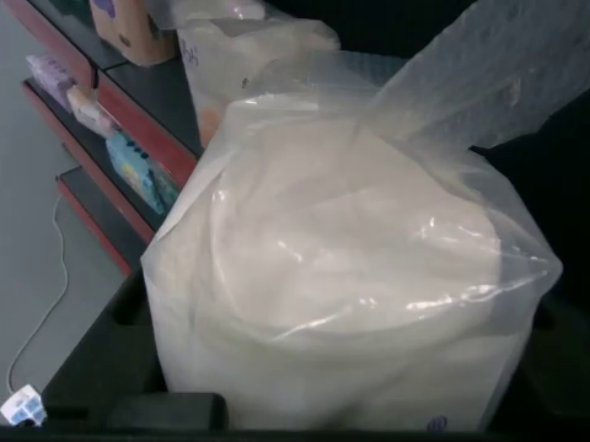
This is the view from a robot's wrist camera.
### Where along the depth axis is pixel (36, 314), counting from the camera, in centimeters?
127.0 centimeters

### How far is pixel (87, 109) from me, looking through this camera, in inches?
40.7 inches

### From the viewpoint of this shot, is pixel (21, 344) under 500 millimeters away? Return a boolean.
false

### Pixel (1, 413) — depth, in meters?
1.108 meters

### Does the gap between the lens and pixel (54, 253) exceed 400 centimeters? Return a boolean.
false

